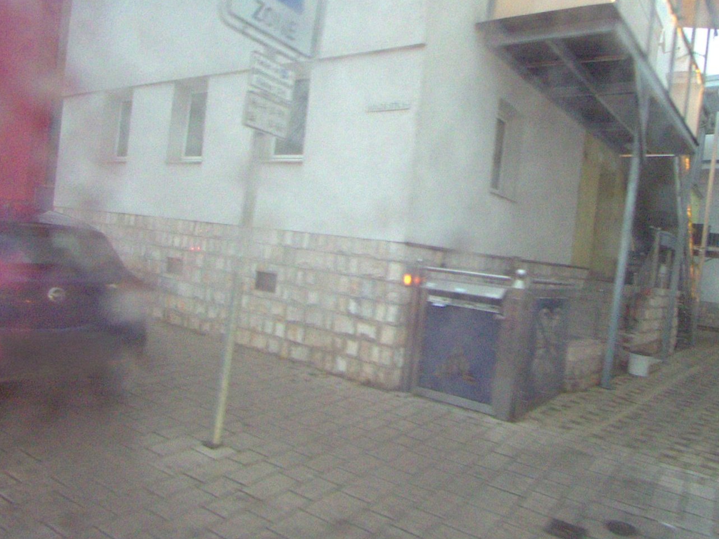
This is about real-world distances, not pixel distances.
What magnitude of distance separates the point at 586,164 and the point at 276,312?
20.4 feet

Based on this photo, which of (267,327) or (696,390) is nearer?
(267,327)

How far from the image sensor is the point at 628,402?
6.53 m

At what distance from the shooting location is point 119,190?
9.13 metres

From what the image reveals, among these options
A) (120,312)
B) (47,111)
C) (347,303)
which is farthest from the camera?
(47,111)

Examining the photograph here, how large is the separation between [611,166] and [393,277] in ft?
23.7

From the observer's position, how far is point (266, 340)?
681 centimetres

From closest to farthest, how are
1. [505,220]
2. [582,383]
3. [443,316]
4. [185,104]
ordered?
1. [443,316]
2. [582,383]
3. [505,220]
4. [185,104]

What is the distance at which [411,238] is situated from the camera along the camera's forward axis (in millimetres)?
5673

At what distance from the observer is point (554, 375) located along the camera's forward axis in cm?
656

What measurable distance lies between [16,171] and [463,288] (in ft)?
32.4

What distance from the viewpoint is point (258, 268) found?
7053 millimetres

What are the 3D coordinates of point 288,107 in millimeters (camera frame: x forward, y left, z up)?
(3839, 479, 1070)

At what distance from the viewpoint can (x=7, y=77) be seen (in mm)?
11625

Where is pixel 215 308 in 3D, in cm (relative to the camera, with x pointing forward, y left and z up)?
(747, 189, -49)

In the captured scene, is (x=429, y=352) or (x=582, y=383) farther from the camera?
(x=582, y=383)

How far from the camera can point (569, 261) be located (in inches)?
371

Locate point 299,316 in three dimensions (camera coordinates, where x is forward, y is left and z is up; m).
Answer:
(6.50, 0.68, -0.52)

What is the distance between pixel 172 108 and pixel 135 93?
3.47 feet

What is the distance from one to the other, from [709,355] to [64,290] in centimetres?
1343

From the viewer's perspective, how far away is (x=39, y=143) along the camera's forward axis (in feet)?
36.5

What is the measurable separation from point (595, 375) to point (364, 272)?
11.3 feet

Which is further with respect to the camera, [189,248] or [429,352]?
[189,248]
